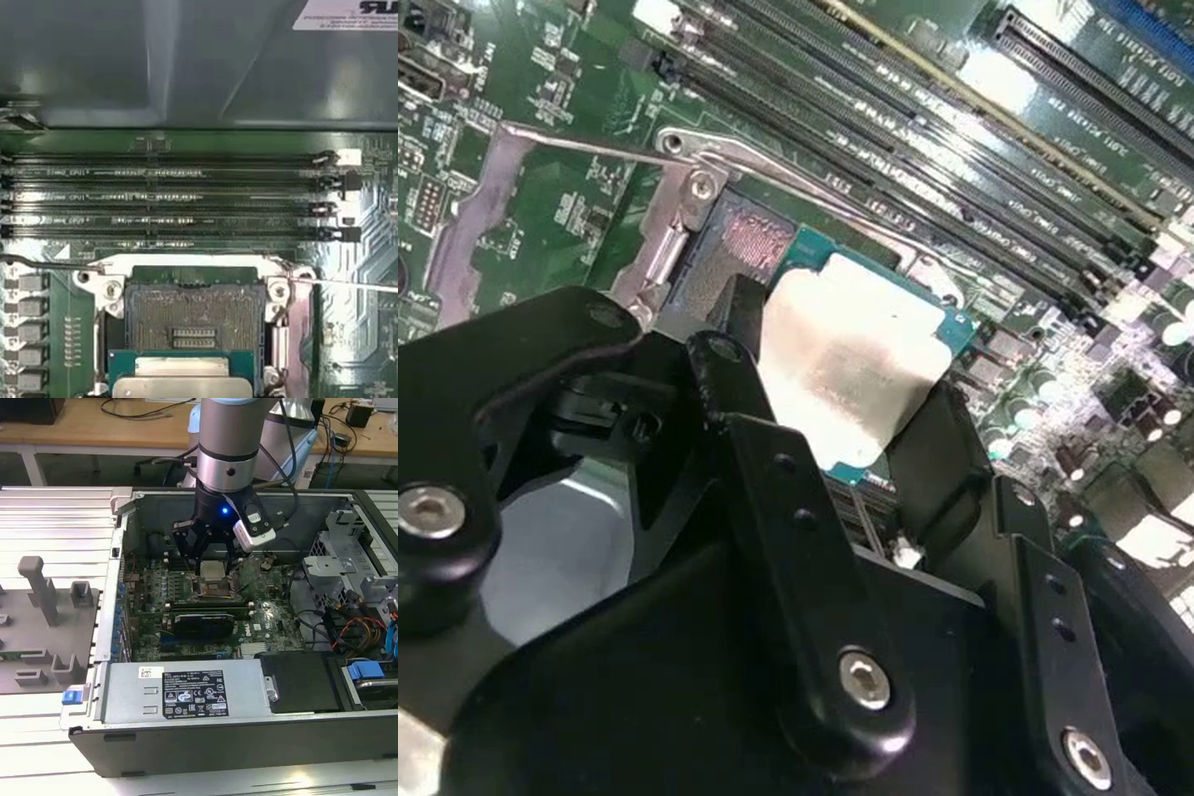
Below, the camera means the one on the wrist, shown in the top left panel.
The Euclidean distance from the open motherboard socket at [198, 315] to the spot at [136, 394] measures 69 mm.
The open motherboard socket at [198, 315] has a depth from the camera of 208 mm.
From the viewpoint of this photo, the spot at [261, 27] is 113 mm away.
From the look of it, the spot at [346, 213] is 201 mm from the camera.
